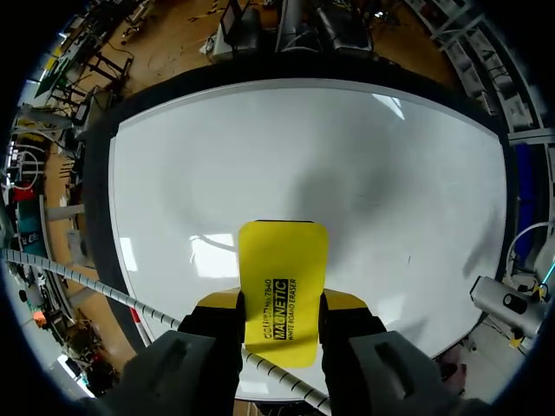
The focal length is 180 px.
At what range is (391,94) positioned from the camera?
18.1cm

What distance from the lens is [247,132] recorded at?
0.626 feet

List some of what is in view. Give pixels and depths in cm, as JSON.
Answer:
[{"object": "flat yellow plastic eraser", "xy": [284, 256], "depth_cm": 9.1}]

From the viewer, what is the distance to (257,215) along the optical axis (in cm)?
20.0

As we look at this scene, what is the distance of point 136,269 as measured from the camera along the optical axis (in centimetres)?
21.0

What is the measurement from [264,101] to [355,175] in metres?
0.137

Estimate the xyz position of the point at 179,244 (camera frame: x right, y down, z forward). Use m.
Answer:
(-0.130, 0.042, 0.205)

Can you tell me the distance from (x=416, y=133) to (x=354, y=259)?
0.640 feet

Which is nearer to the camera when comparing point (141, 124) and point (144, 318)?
point (141, 124)

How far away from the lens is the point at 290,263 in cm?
9.1

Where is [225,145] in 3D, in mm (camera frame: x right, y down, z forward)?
(-65, -77, 192)

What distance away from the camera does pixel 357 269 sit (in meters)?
0.206

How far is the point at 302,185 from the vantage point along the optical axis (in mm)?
196

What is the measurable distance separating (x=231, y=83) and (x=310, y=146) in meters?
0.132

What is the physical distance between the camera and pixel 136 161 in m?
0.194

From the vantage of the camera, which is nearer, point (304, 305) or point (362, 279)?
point (304, 305)

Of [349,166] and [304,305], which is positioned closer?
[304,305]

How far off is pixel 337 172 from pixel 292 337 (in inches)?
6.59
